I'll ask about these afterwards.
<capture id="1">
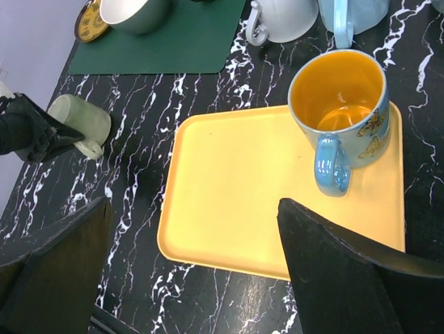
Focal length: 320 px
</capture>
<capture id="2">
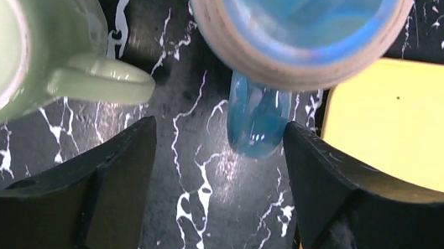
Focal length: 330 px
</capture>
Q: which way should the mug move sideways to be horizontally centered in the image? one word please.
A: Right
